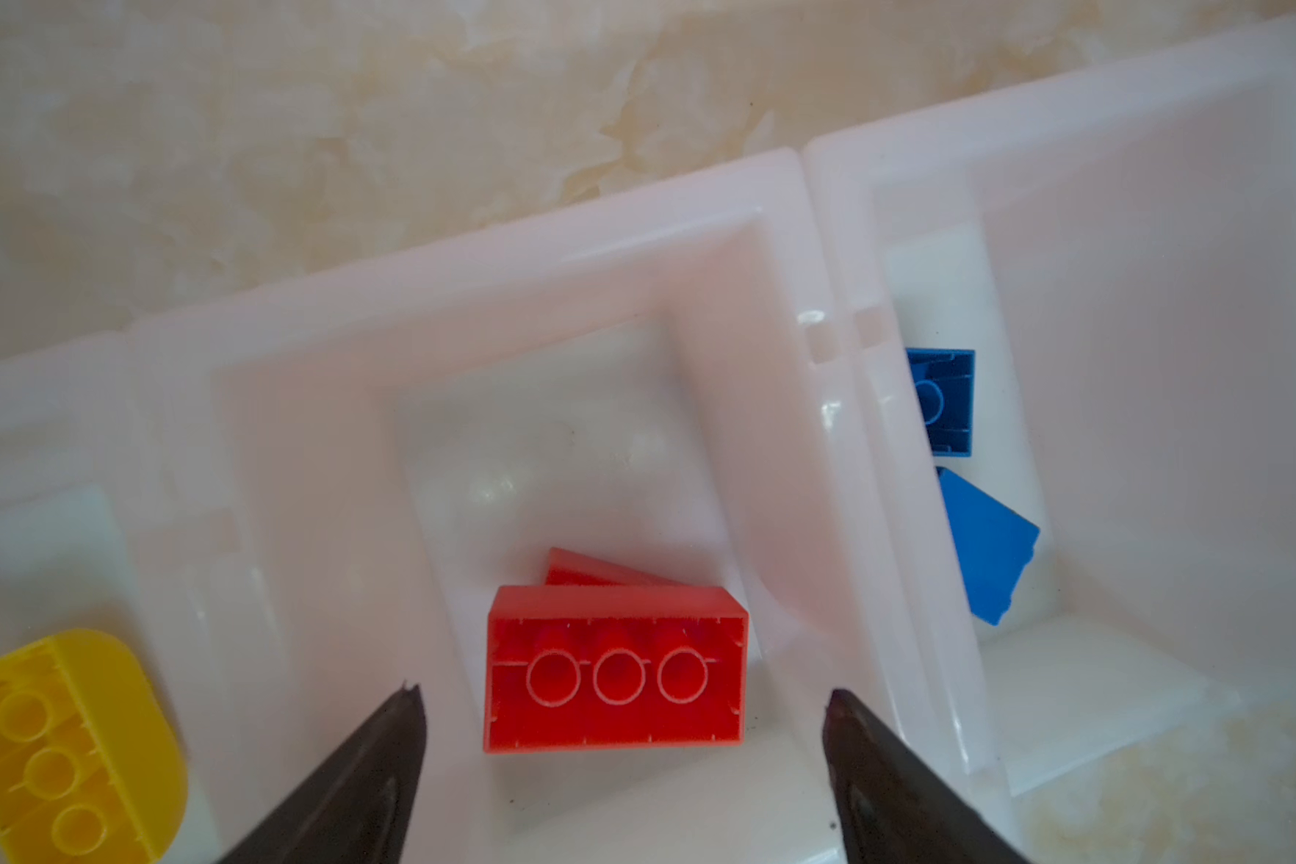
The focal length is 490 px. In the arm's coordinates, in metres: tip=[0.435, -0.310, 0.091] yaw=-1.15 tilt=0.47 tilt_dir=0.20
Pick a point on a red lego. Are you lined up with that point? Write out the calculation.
Red lego: pixel (616, 667)
Where the gripper would land: (607, 654)
Gap right in the image ≈ 0.002 m
Gap up in the image ≈ -0.004 m
Image right, in the arm's axes = (cos(yaw), sin(yaw)) = (cos(-1.15), sin(-1.15)) = (0.408, -0.913)
Image up, in the arm's axes = (-sin(yaw), cos(yaw)) = (0.913, 0.408)
Move = gap right × image right + gap up × image up = 0.002 × (0.408, -0.913) + (-0.004) × (0.913, 0.408) = (-0.003, -0.003) m
Goal = tip + move = (0.435, -0.310) + (-0.003, -0.003) = (0.432, -0.313) m
Length of the move = √((-0.003)² + (-0.003)²) = 0.004 m
Lined up (within 0.02 m)? 0.004 < 0.02, so yes
